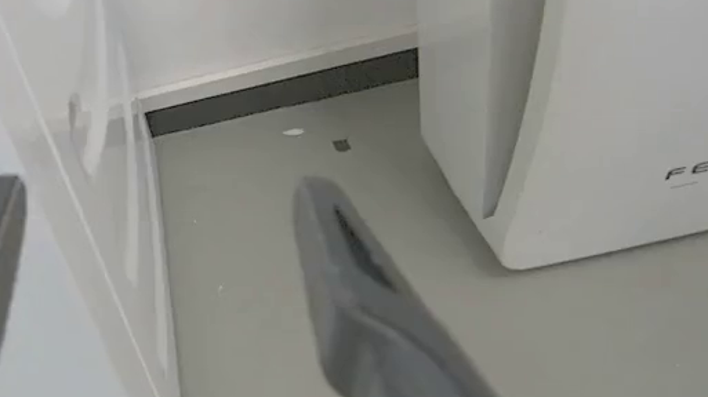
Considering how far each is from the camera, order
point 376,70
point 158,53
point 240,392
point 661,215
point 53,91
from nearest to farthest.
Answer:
1. point 53,91
2. point 240,392
3. point 661,215
4. point 158,53
5. point 376,70

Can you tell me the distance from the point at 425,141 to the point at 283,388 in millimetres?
352

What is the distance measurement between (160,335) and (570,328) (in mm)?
334

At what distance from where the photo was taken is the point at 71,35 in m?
0.422

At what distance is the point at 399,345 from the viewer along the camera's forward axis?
0.089 m

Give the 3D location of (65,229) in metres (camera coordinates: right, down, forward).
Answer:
(-0.132, 0.016, 0.299)

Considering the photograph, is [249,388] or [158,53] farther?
[158,53]

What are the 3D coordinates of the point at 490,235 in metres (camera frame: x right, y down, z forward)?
(0.113, 0.031, 0.656)

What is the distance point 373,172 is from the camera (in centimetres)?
79.3

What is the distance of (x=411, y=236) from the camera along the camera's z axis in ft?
2.356

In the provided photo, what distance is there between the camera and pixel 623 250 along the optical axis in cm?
69.0

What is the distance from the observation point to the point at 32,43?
30.2 centimetres

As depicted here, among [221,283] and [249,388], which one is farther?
[221,283]

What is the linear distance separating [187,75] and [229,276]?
0.955 ft

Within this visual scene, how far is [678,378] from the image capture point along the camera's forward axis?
594mm

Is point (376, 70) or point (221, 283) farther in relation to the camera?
point (376, 70)

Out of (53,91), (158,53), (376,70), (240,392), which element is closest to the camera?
(53,91)

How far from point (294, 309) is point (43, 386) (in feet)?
1.102

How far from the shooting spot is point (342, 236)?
0.343 ft

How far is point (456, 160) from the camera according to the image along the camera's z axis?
0.684 m

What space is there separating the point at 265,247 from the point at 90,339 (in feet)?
1.312

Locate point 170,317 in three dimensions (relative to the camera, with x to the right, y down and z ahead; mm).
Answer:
(-165, 112, 619)

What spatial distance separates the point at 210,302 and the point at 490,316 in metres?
0.249
